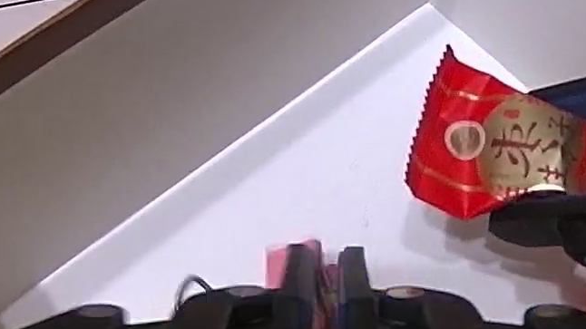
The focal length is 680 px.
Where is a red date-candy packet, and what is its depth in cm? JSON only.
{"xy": [487, 143], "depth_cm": 18.4}
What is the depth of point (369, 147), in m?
0.27
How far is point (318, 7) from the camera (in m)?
0.23
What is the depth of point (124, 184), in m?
0.22
